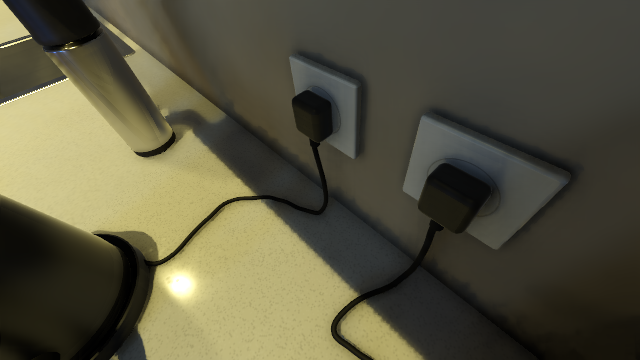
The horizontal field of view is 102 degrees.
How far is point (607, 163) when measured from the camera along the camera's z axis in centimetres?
12.2

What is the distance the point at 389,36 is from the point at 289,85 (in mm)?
148

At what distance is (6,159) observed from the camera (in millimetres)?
507

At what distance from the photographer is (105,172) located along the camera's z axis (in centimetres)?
45.9

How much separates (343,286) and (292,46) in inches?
10.28

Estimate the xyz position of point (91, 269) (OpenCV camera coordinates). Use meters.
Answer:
(-0.232, 0.091, 0.264)

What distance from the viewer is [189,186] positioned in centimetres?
42.1

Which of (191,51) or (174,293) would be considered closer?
(174,293)

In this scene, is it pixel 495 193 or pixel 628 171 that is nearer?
pixel 628 171

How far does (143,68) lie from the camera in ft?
2.318

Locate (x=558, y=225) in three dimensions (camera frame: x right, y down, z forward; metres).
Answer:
(0.144, 0.027, 0.157)

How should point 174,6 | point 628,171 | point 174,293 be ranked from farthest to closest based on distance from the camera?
point 174,6
point 174,293
point 628,171

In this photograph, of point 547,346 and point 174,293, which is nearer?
point 547,346

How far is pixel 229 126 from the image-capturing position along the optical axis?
0.511m

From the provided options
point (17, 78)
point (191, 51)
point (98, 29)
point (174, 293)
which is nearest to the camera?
point (174, 293)

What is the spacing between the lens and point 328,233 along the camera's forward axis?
346 mm

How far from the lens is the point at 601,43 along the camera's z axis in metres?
0.101

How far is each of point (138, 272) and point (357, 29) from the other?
1.147 feet

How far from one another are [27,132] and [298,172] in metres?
0.619

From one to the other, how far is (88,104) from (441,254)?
79.5 cm

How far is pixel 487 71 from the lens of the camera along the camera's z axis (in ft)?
0.446

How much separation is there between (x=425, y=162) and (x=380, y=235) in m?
0.168

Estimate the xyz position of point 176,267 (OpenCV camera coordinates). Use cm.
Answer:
(-18.5, 11.3, 33.5)
